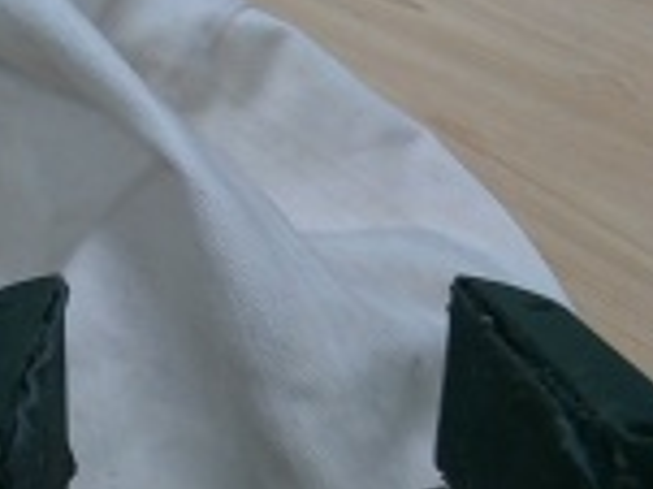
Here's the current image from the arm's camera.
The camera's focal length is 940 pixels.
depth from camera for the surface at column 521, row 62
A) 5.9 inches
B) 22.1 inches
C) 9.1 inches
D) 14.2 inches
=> D
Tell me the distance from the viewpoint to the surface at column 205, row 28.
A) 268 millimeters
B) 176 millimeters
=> A
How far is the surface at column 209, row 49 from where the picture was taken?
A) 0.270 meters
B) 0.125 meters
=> A
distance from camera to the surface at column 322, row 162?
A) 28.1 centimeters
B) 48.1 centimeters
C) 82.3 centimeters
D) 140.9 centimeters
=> A
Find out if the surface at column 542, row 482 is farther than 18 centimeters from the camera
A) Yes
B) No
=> B
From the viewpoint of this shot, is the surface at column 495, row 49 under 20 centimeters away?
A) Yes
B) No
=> B
